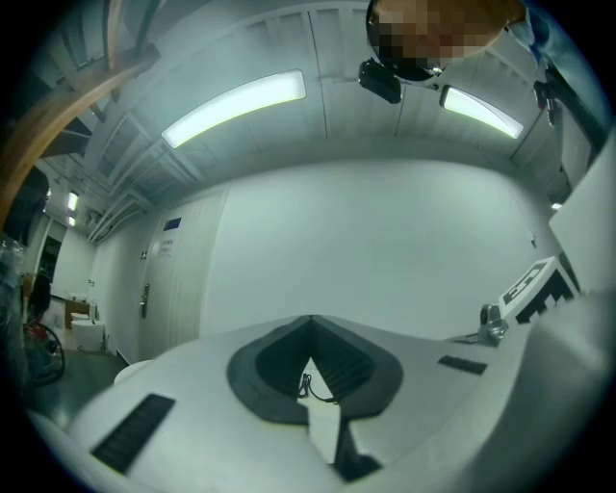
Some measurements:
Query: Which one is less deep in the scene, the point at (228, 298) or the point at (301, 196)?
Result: Of the point at (301, 196) and the point at (228, 298), the one nearer the lens is the point at (228, 298).
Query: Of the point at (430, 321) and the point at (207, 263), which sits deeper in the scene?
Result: Of the point at (430, 321) and the point at (207, 263), the one farther from the camera is the point at (207, 263).
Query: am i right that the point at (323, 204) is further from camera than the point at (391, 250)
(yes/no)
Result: Yes
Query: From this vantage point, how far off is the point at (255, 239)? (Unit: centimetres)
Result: The camera's distance to the point at (255, 239) comes out to 86.0cm.
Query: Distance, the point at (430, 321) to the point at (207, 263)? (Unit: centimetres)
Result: The point at (207, 263) lies at a distance from the point at (430, 321) of about 135.6cm.
